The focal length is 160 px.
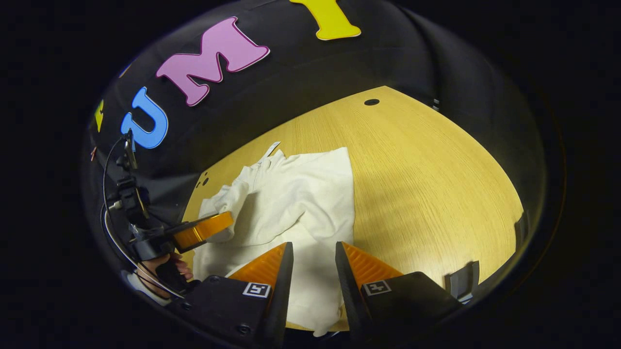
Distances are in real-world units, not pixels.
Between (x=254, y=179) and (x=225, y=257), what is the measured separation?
0.273 meters

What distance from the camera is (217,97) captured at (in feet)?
1.423

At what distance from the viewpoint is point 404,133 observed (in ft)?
1.055

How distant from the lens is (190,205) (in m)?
0.635

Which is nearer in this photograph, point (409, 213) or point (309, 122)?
point (409, 213)

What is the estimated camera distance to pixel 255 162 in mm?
553

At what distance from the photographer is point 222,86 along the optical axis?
401mm

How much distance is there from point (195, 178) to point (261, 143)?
590 millimetres

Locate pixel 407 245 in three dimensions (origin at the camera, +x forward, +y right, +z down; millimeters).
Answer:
(179, 142, 111)

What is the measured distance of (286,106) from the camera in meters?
0.577

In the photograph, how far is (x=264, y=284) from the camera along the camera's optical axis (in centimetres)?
7.0

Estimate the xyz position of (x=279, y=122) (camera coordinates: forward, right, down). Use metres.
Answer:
(0.648, -0.142, -0.281)

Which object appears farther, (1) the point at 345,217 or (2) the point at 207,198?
(2) the point at 207,198

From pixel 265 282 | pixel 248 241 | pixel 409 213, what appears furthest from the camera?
pixel 248 241

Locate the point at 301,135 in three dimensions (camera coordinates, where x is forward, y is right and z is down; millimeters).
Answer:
(528, -34, -171)

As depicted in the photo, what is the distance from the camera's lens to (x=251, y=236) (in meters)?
0.304

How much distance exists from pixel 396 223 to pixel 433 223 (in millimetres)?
64

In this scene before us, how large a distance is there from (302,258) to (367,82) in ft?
2.420

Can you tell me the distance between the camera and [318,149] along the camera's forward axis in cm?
43.0

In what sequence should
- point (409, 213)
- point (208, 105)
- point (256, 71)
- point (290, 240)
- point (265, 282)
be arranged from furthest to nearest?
point (208, 105), point (256, 71), point (290, 240), point (409, 213), point (265, 282)

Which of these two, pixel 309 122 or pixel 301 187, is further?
pixel 309 122

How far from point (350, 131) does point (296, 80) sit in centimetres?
31.6

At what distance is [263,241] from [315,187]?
165 millimetres
